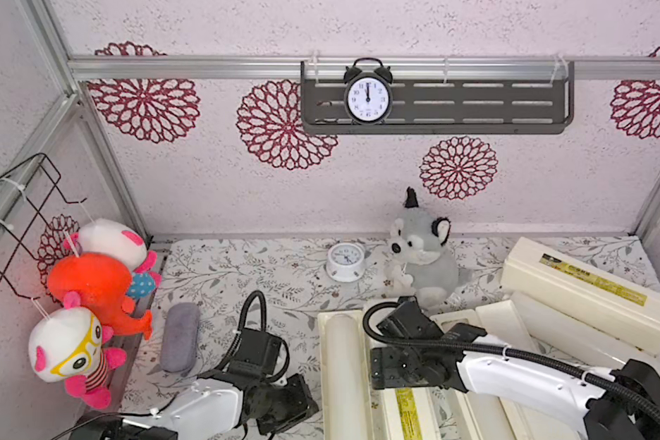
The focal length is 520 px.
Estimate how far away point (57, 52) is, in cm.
90.4
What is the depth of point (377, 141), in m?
1.095
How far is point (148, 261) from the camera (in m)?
1.037
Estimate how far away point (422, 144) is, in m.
1.107
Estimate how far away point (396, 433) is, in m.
0.838
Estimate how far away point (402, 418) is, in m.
0.848
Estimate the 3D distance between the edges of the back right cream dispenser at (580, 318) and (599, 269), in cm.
10.5
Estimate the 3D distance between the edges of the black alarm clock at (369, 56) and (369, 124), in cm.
12.3
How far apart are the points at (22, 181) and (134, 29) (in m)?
0.328
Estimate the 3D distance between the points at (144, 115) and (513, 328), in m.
0.830
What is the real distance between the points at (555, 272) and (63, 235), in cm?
94.9
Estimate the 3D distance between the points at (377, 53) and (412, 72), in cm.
7.2
